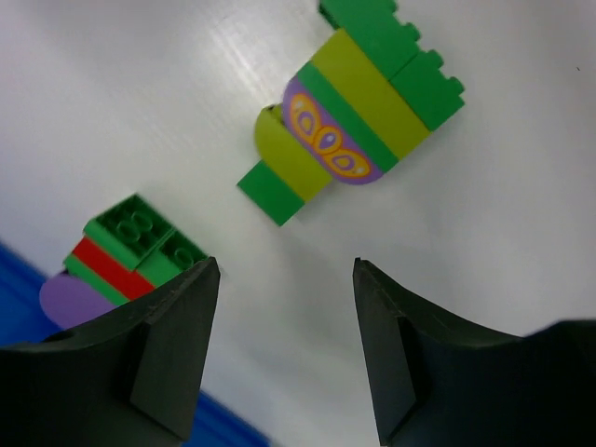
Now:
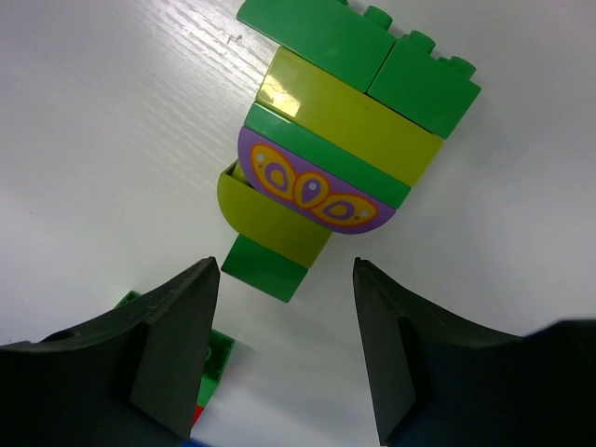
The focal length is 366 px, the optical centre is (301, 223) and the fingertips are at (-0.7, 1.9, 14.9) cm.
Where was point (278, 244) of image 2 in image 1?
[289, 176]
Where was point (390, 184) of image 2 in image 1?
[385, 153]
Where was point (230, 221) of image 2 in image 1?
[257, 146]
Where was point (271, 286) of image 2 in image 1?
[271, 208]
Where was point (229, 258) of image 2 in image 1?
[247, 176]
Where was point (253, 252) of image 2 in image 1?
[267, 176]
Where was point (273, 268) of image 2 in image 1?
[278, 194]
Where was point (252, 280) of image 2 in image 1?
[258, 198]
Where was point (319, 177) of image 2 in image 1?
[337, 132]
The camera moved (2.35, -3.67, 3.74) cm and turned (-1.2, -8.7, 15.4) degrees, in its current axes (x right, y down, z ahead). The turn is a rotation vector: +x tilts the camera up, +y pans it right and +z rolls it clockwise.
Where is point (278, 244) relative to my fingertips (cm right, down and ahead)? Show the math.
In image 1: (289, 176)
Lens distortion: small
With the camera's turn undone = (289, 176) rotated by (1.2, 8.7, -15.4) degrees = (331, 166)
Shift in y = 166 - 244 = -78 px
Pixels from centre = 166 - 223 = -57 px
Depth = (focal length × move down - pixels from centre × move ahead) / shift = (366 × (-3.67) - (-57) × 3.74) / (-78) = (-1343.22 - (-213.18)) / (-78) = -1130.04 / (-78) = 14.5 cm
Right of the camera = (x - centre x) × depth / focal length = (278 - 301) × 14.5 / 366 = -0.9 cm
Down from the camera = (y - centre y) × depth / focal length = (244 - 223) × 14.5 / 366 = 0.8 cm
Offset = (right, down, depth) - fingertips = (-0.9, 0.8, 14.5) - (-0.7, 1.9, 14.9) = (-0.2, -1.1, -0.4) cm
Between the fingers? maybe
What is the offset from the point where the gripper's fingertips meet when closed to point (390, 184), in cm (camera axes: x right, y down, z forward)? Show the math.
In image 1: (385, 153)
Lens distortion: small
With the camera's turn undone = (385, 153) rotated by (1.2, 8.7, -15.4) degrees = (422, 113)
Shift in y = 113 - 184 = -71 px
Pixels from centre = 113 - 223 = -110 px
Depth = (focal length × move down - pixels from centre × move ahead) / shift = (366 × (-3.67) - (-110) × 3.74) / (-71) = (-1343.22 - (-411.4)) / (-71) = -931.82 / (-71) = 13.1 cm
Right of the camera = (x - centre x) × depth / focal length = (390 - 301) × 13.1 / 366 = 3.2 cm
Down from the camera = (y - centre y) × depth / focal length = (184 - 223) × 13.1 / 366 = -1.4 cm
Offset = (right, down, depth) - fingertips = (3.2, -1.4, 13.1) - (-0.7, 1.9, 14.9) = (3.9, -3.3, -1.8) cm
Between the fingers? no
